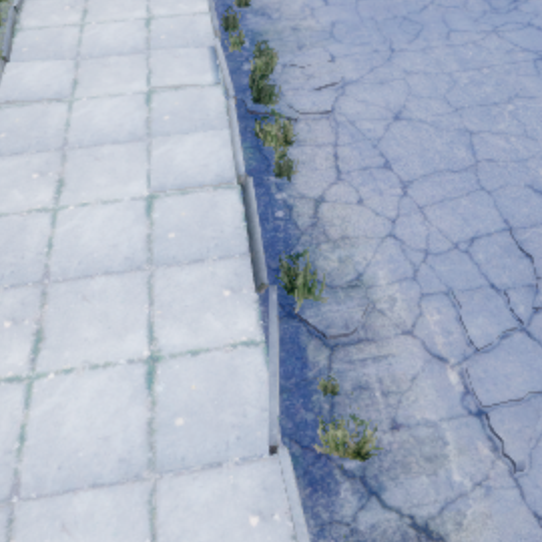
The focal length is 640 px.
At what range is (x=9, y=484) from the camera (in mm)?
5249

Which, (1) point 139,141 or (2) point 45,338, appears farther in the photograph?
(1) point 139,141

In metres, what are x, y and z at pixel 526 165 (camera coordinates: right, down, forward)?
(2.96, -1.25, 7.23)

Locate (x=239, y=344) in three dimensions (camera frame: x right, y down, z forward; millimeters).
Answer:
(-268, 584, 5915)

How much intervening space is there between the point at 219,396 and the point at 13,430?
1643mm

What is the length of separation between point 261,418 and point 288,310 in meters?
1.05

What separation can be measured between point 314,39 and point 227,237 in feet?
13.2

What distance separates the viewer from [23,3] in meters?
9.91

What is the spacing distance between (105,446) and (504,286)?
3.80m

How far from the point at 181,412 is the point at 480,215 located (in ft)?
11.9

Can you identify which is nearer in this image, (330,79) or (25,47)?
(330,79)

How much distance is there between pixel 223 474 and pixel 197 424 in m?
0.45

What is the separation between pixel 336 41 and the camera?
898cm

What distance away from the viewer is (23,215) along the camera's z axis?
6.95 metres

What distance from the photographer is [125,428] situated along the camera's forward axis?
5482 mm

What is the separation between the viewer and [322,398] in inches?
220

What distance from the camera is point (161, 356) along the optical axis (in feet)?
19.3

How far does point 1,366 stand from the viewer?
5.86 meters

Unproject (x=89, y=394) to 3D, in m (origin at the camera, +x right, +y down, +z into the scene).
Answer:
(-1.50, 0.95, 5.67)

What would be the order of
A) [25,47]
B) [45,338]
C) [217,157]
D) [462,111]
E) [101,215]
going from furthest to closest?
[25,47] → [462,111] → [217,157] → [101,215] → [45,338]

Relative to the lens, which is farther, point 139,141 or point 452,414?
point 139,141

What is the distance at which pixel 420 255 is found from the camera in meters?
6.47

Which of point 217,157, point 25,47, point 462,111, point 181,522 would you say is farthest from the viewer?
point 25,47
